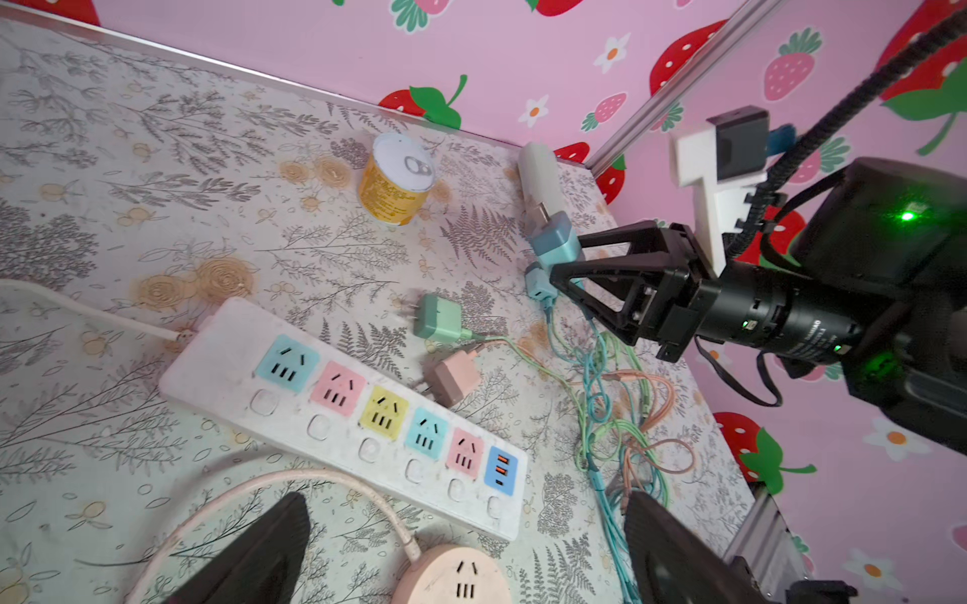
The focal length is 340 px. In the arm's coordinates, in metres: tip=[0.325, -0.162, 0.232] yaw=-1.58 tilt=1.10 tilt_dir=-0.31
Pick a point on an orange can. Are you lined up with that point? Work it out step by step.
Orange can: pixel (398, 181)
Going straight down, the gripper lands at: (318, 531)
Error right in the picture ≈ 0.003 m
Error up in the picture ≈ 0.296 m
Picture right, in the arm's axes = (cos(yaw), sin(yaw)) = (cos(-1.58), sin(-1.58)) = (-0.009, -1.000)
Picture up, in the arm's axes = (-sin(yaw), cos(yaw)) = (1.000, -0.009)
Move = error right × picture right + error up × picture up = 0.003 × (-0.009, -1.000) + 0.296 × (1.000, -0.009) = (0.296, -0.006) m
Target = tip + move = (0.325, -0.162) + (0.296, -0.006) = (0.621, -0.168) m
Distance to move = √(0.296² + (-0.006)²) = 0.296 m
Lined up (within 0.02 m)? 0.296 ≥ 0.02, so no
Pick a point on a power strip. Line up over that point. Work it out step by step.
Power strip: pixel (257, 374)
Going straight down, the gripper lands at: (318, 531)
Error right in the picture ≈ -0.069 m
Error up in the picture ≈ 0.091 m
Picture right, in the arm's axes = (cos(yaw), sin(yaw)) = (cos(-1.58), sin(-1.58)) = (-0.009, -1.000)
Picture up, in the arm's axes = (-sin(yaw), cos(yaw)) = (1.000, -0.009)
Move = error right × picture right + error up × picture up = -0.069 × (-0.009, -1.000) + 0.091 × (1.000, -0.009) = (0.092, 0.068) m
Target = tip + move = (0.325, -0.162) + (0.092, 0.068) = (0.417, -0.094) m
Distance to move = √(0.092² + 0.068²) = 0.114 m
Lined up to begin with (within 0.02 m)? 0.114 ≥ 0.02, so no
